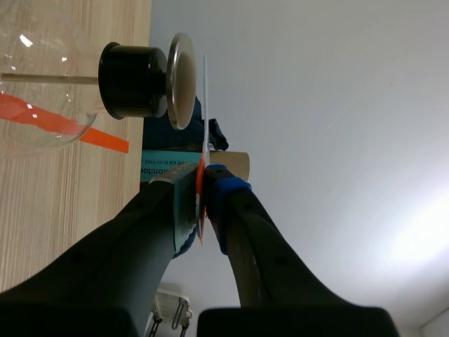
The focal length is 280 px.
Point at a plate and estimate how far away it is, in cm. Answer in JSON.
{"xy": [181, 80], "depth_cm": 13.5}
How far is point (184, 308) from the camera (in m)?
1.881
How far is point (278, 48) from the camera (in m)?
0.885
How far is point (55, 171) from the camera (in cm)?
27.3
